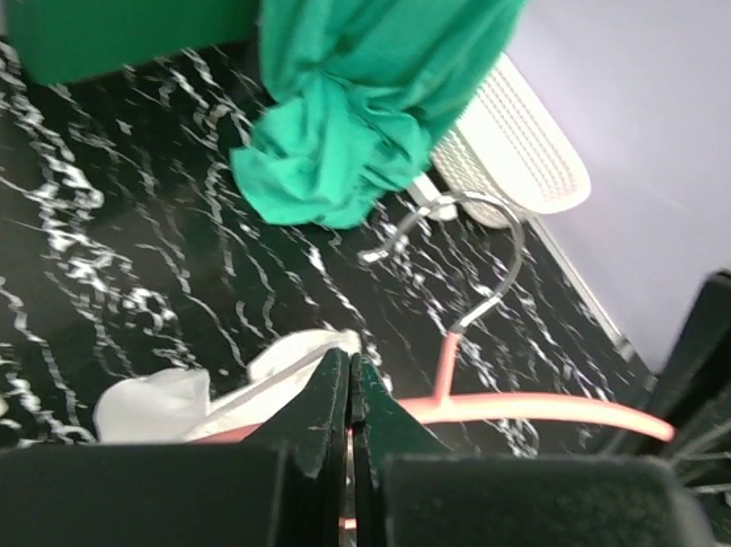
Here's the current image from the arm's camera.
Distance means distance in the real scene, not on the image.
1. How distant is pixel [108, 310] from pixel [192, 373]?
Roughly 9.1 cm.
2. I'm checking: pixel [45, 203] further than 30 cm from the camera? True or false?
true
3. Where in the image can you see the table? Don't guess: give 'null' if it isn't shown.
[229, 272]
